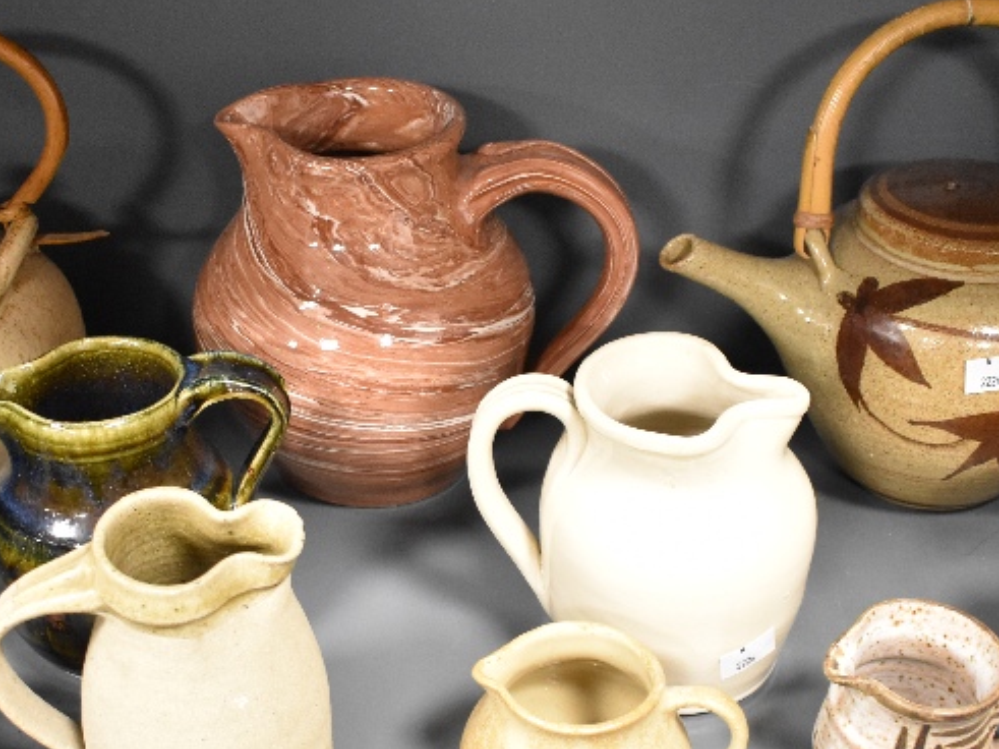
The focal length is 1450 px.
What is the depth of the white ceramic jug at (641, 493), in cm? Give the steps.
Endpoints: (673, 331), (675, 683)
Actual size ≈ 22.0 cm
Size in the image = √((675 - 673)² + (683 - 331)²) = 352 px
Distance from the camera = focal length · actual size / size in the image = 1450 · 22.0 / 352 = 90.6 cm
